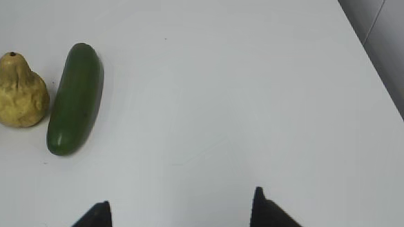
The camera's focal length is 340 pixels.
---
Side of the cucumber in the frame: left.
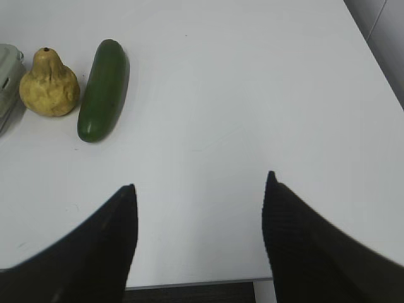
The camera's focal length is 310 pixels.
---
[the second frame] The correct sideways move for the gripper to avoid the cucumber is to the right.
